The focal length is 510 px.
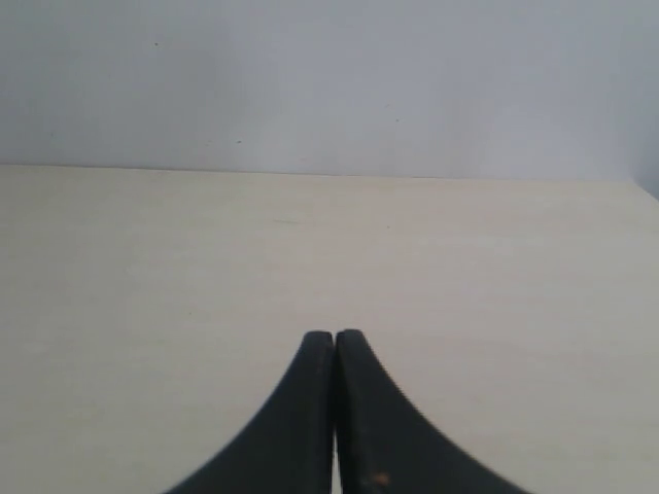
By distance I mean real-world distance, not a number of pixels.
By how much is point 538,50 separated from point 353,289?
1.219 ft

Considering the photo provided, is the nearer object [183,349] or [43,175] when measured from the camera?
[183,349]

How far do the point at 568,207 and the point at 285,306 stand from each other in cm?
39.4

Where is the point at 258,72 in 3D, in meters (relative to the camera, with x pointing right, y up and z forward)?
(-0.084, 0.190, 0.621)

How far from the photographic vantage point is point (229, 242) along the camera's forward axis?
21.16 inches

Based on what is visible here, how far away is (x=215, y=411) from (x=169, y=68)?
43.4cm

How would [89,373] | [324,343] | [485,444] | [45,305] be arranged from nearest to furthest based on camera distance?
[324,343] < [485,444] < [89,373] < [45,305]

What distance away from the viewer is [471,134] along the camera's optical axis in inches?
26.05

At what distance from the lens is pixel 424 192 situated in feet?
2.165

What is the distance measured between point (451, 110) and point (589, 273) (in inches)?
10.22

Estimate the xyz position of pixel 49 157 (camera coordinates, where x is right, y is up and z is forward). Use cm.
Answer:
(-37.1, 9.4, 68.4)

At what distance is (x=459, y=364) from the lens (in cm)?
39.0

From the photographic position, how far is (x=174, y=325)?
421mm

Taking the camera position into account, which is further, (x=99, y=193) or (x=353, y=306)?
(x=99, y=193)

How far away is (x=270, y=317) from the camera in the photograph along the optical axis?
1.421 ft

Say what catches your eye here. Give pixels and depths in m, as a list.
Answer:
- wall (330, 81): 0.626 m

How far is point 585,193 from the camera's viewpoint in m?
0.667

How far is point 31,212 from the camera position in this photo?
1.903 ft
